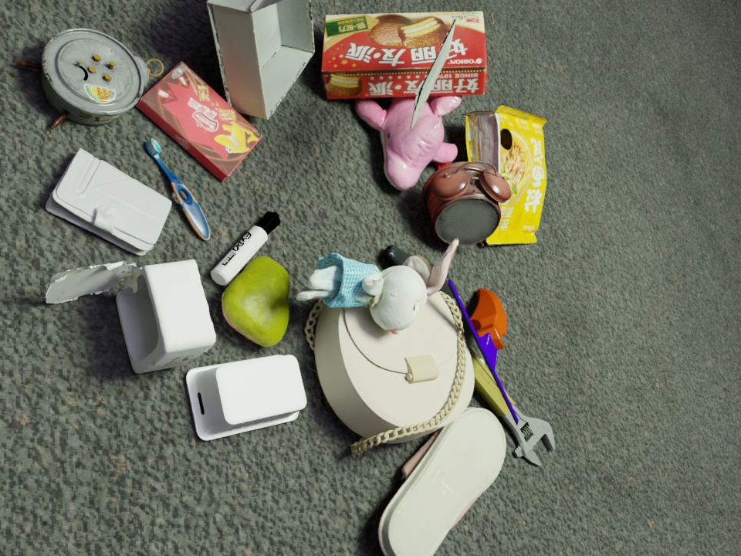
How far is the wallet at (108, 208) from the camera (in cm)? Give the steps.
Opposite edges: (58, 180), (160, 235)
True span across the line of sight ≈ 12.6 cm
Span in the image = √((160 - 58)² + (235 - 180)²) = 116 px
Focal length ≈ 710 px
Depth = focal length × true span / span in the image = 710 × 12.6 / 116 = 77.1 cm
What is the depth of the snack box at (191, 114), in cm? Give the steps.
Opposite edges: (155, 83), (242, 162)
True span across the line of sight ≈ 14.6 cm
Span in the image = √((242 - 155)² + (162 - 83)²) = 118 px
Depth = focal length × true span / span in the image = 710 × 14.6 / 118 = 87.8 cm
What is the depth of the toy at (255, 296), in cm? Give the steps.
Opposite edges: (262, 256), (262, 347)
True span across the line of sight ≈ 10.9 cm
Span in the image = 347 - 256 = 91 px
Depth = focal length × true span / span in the image = 710 × 10.9 / 91 = 85.0 cm
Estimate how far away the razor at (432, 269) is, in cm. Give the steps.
Opposite edges: (380, 256), (454, 256)
True span across the line of sight ≈ 10.7 cm
Span in the image = 454 - 380 = 74 px
Depth = focal length × true span / span in the image = 710 × 10.7 / 74 = 102.7 cm
